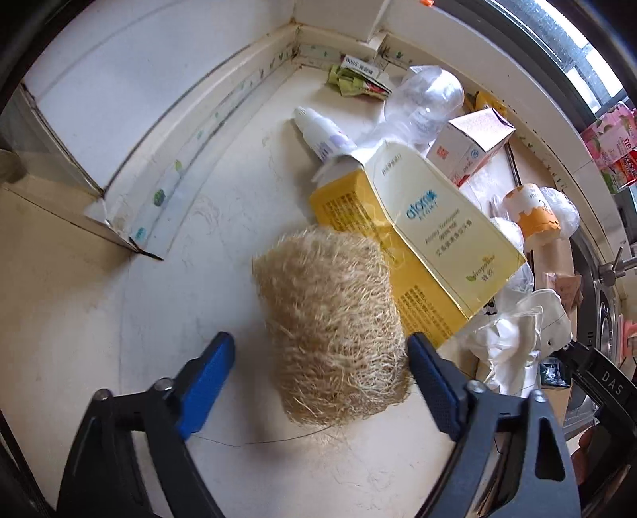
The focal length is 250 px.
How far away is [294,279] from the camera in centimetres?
9.5

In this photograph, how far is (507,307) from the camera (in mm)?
126

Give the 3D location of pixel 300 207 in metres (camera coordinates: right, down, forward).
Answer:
(-0.010, -0.038, 0.146)

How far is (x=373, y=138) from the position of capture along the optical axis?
0.166 meters

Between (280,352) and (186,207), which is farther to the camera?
(186,207)

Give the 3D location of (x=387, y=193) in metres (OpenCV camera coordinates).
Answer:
(0.036, -0.039, 0.119)

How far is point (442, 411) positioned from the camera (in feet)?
0.218

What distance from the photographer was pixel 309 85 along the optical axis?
0.593ft

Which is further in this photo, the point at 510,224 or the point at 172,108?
the point at 510,224

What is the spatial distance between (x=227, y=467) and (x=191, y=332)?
0.083 meters

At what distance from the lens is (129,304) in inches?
4.40

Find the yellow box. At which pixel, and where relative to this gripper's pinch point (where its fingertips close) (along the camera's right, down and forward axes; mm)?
[418, 239], offset (52, -50, -14)

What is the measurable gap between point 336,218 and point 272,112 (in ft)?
0.383

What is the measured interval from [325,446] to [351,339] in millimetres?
78

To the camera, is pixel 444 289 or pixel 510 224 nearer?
pixel 444 289

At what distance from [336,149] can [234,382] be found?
0.141m

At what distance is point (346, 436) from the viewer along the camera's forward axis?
0.384ft

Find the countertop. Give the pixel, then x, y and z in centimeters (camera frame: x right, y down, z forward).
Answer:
(120, 319), at (-11.5, 2.9, 10.8)

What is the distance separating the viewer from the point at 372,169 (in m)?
0.116
